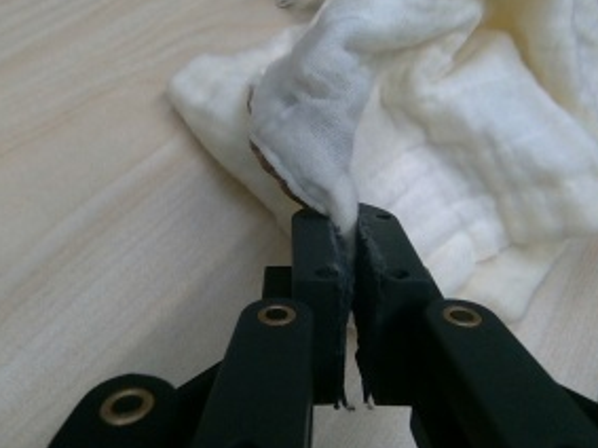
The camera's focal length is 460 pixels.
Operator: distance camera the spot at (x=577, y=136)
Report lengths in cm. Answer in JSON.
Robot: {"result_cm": 9.9}
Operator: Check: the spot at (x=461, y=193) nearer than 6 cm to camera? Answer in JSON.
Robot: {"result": false}
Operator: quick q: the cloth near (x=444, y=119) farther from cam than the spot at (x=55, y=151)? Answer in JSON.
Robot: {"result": false}
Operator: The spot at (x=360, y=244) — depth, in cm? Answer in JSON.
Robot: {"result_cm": 8.9}
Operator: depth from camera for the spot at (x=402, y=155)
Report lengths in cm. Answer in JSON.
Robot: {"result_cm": 10.7}
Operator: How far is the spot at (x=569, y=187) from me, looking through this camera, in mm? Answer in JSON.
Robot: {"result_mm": 98}
